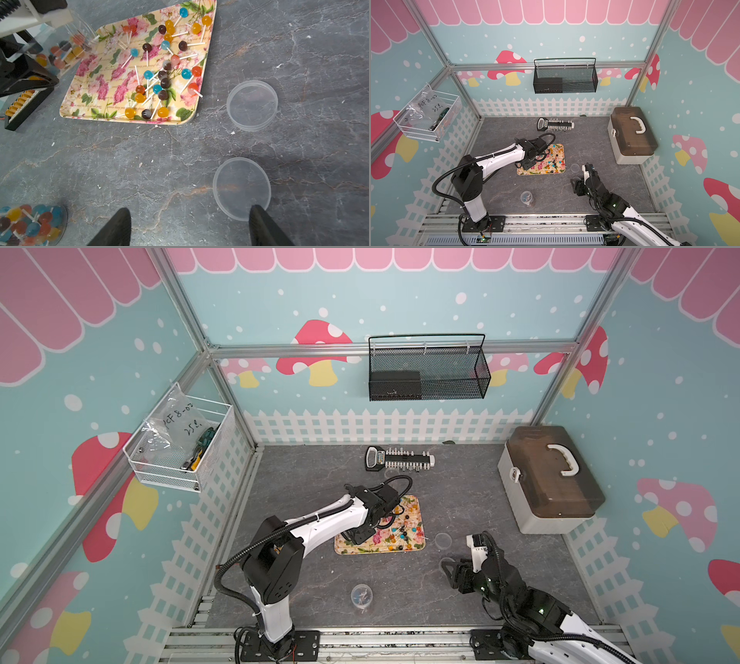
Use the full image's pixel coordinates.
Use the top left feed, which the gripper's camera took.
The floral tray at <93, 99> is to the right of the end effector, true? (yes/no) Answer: no
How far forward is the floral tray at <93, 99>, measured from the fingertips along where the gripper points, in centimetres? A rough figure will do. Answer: Something like 26 centimetres.
